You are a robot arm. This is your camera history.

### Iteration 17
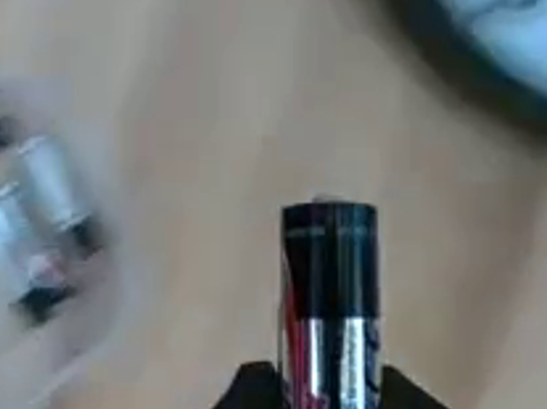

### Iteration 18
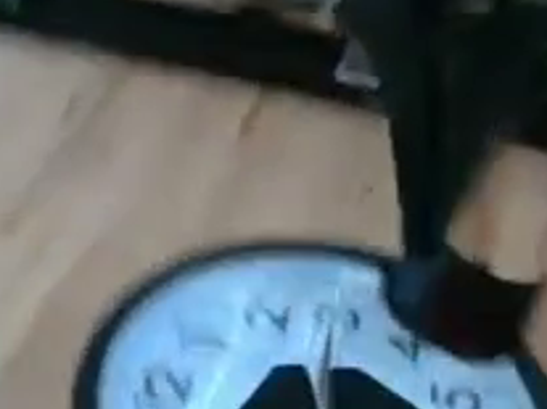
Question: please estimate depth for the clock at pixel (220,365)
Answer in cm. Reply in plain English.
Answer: Approximately 38.0 centimetres.

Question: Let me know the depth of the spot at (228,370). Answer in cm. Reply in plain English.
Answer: Its depth is about 37.4 centimetres.

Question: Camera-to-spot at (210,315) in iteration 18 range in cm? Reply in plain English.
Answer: 39.7 centimetres, roughly.

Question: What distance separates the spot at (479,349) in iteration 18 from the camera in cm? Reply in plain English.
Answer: About 29.1 centimetres from the camera.

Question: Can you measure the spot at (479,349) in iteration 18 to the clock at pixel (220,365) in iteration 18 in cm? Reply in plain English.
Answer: Around 13.1 centimetres.

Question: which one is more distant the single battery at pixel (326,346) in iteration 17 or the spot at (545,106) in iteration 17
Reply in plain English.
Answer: The farther one is the spot at (545,106) in iteration 17.

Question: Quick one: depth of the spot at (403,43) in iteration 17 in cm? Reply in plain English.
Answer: Roughly 33.0 centimetres from the viewpoint.

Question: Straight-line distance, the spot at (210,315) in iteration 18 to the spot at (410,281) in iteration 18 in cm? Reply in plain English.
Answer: Around 13.4 centimetres, point to point.

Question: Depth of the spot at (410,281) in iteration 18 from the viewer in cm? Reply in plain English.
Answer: I'd estimate 29.0 centimetres.

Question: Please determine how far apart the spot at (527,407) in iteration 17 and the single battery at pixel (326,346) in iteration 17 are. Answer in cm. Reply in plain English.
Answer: Around 26.8 centimetres, point to point.

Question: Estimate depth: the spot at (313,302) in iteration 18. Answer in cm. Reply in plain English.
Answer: About 41.3 centimetres from the camera.

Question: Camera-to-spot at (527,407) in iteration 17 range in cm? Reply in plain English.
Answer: It's about 33.7 centimetres away.

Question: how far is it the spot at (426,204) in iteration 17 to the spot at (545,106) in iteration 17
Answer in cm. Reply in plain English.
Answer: approx 6.1 centimetres

